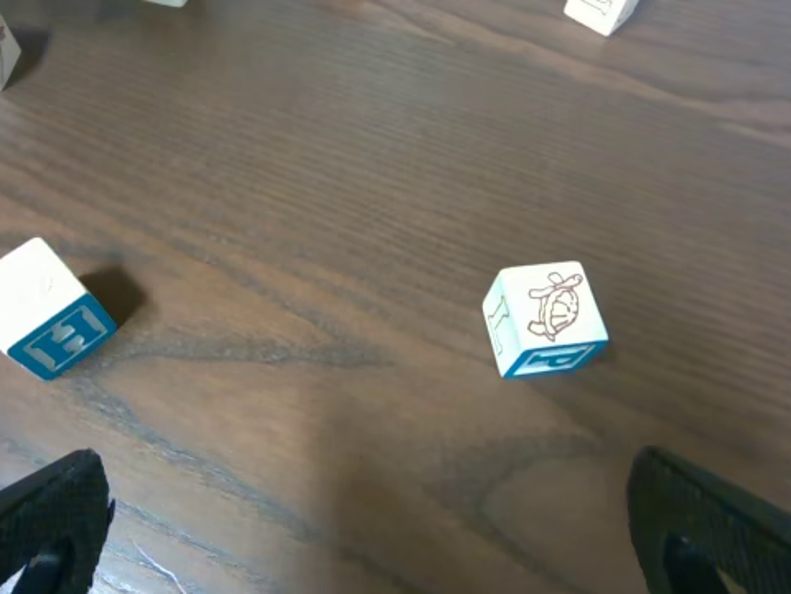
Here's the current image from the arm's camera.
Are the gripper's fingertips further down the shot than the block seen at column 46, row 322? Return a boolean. true
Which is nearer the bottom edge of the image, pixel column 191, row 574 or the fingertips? pixel column 191, row 574
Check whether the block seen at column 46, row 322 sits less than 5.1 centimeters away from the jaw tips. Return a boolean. false
